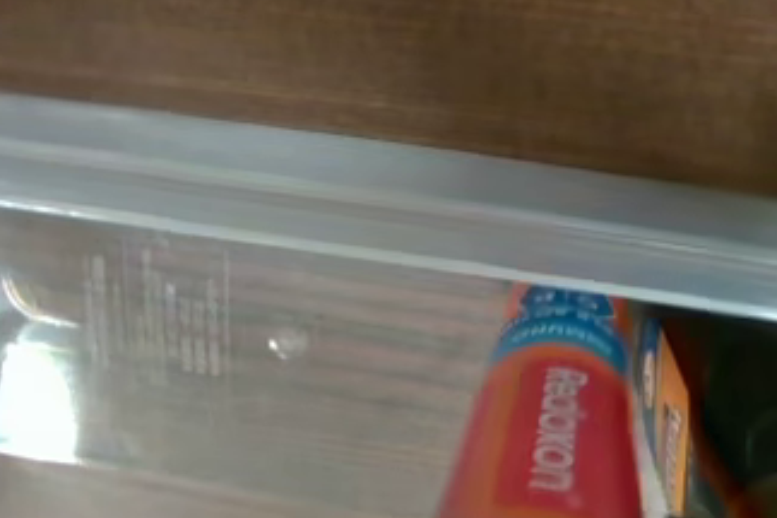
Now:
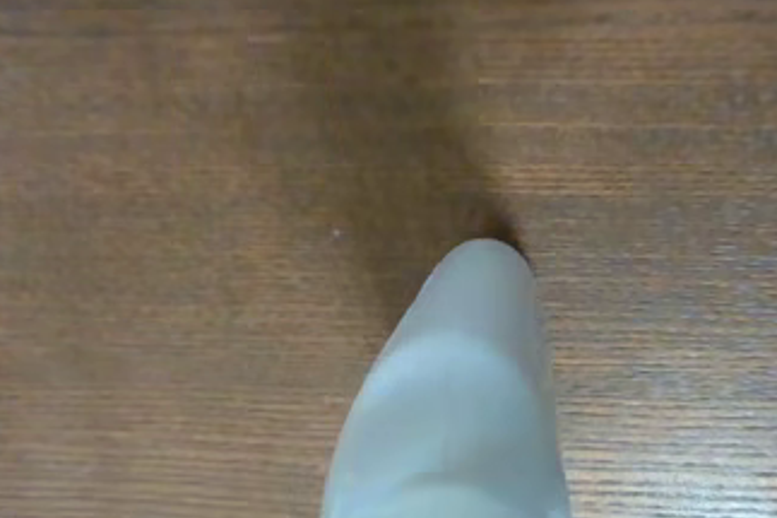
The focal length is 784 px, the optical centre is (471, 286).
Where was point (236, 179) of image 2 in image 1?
out of view
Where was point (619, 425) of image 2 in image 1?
out of view
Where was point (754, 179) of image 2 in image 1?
out of view
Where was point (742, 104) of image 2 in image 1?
out of view
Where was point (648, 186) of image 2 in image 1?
out of view
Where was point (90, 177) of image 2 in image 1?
out of view
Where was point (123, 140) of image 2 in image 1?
out of view
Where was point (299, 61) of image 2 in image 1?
out of view
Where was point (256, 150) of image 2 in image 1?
out of view
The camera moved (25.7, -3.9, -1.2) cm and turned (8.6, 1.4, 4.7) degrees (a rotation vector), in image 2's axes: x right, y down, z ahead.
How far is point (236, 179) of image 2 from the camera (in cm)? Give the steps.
Match in image 1: out of view, so can't triangulate
Depth ≈ 18.3 cm
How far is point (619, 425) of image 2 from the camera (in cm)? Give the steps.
Match in image 1: out of view, so can't triangulate
Depth ≈ 18.9 cm
